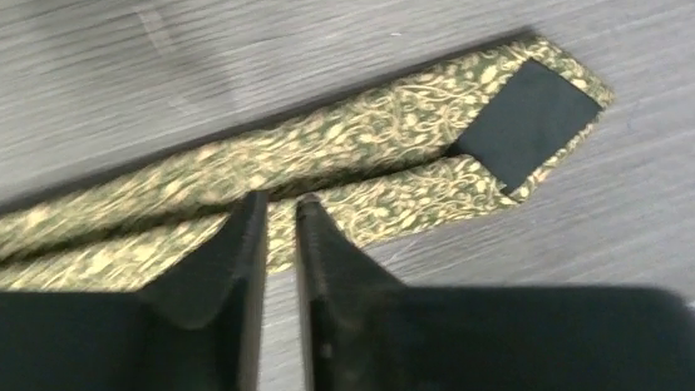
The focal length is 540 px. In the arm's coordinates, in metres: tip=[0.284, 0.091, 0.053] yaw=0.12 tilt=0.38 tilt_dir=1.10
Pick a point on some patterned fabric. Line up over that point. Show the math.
Patterned fabric: pixel (94, 241)
Where the gripper would land: (251, 123)
Error right in the image ≈ -0.058 m
Error up in the image ≈ -0.037 m
Image right, in the arm's axes = (cos(yaw), sin(yaw)) = (cos(0.12), sin(0.12)) = (0.993, 0.120)
Image up, in the arm's axes = (-sin(yaw), cos(yaw)) = (-0.120, 0.993)
Move = error right × image right + error up × image up = -0.058 × (0.993, 0.120) + (-0.037) × (-0.120, 0.993) = (-0.053, -0.044) m
Goal = tip + move = (0.284, 0.091) + (-0.053, -0.044) = (0.231, 0.047) m
Distance to move = √((-0.053)² + (-0.044)²) = 0.069 m
Already lined up (within 0.02 m)? 0.069 ≥ 0.02, so no
